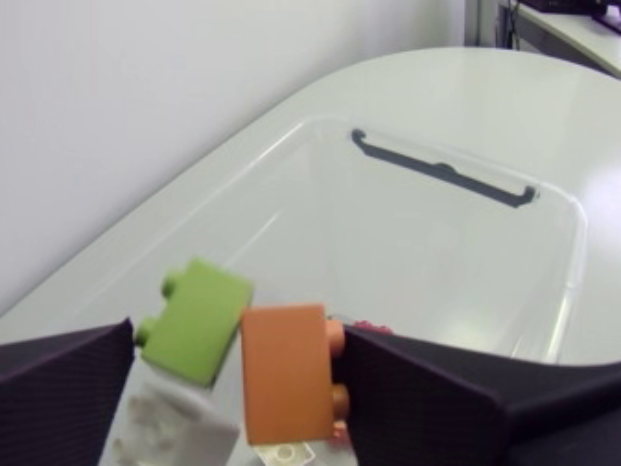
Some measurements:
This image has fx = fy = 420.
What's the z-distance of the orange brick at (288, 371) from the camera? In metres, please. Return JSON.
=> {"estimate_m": 0.089}
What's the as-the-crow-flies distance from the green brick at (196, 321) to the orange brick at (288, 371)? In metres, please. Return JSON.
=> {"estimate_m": 0.025}
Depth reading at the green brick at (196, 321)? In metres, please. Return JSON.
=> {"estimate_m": 0.095}
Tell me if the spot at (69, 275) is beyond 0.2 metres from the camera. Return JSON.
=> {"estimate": true}
